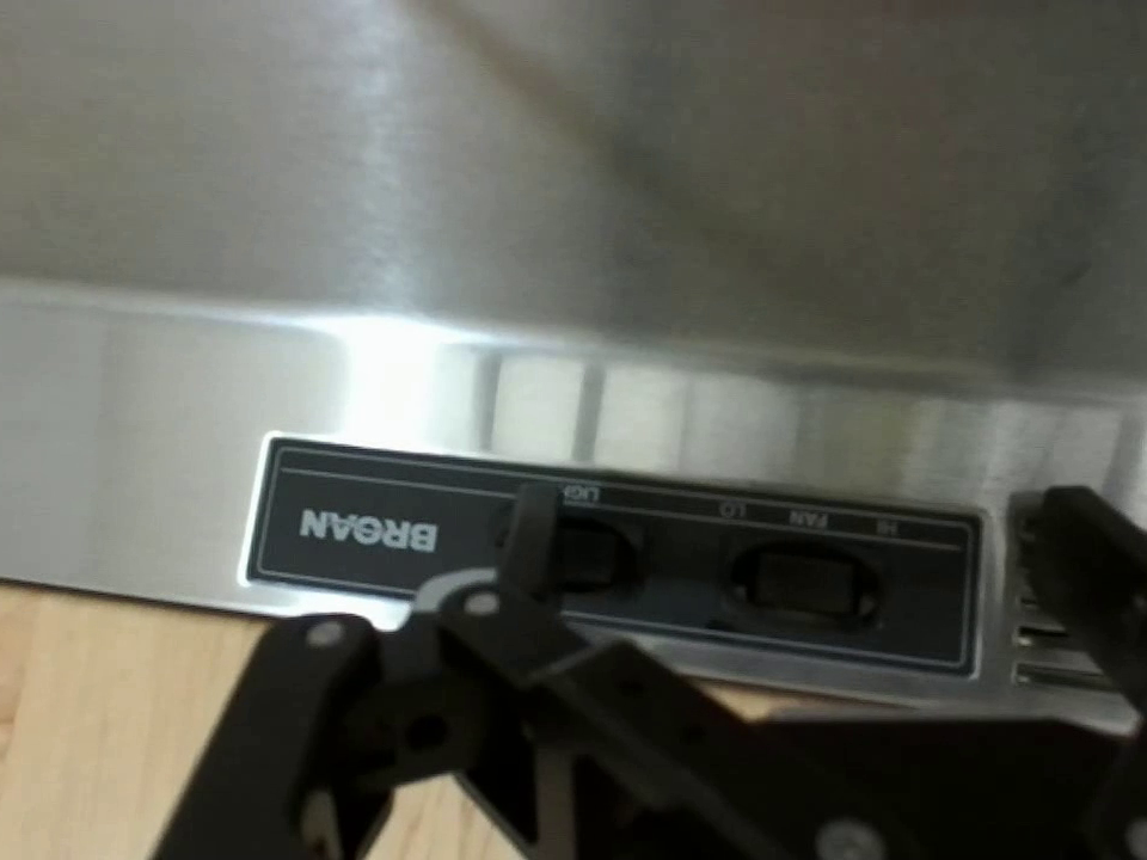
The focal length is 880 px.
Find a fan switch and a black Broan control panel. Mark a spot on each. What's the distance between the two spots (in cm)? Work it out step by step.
Fan switch: at (807, 585), depth ≈ 16.1 cm
Black Broan control panel: at (907, 596), depth ≈ 16.3 cm
Offset in the image plane ≈ 1.9 cm
Depth offset = 16.3 - 16.1 = 0.2 cm
Total distance = √(offset in the image plane² + depth offset²) = √(1.9² + 0.2²) = 1.9 cm
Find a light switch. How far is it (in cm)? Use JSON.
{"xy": [592, 556], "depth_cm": 17.0}
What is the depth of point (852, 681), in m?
0.163
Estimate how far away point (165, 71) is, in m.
0.131
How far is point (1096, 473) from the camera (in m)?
0.162
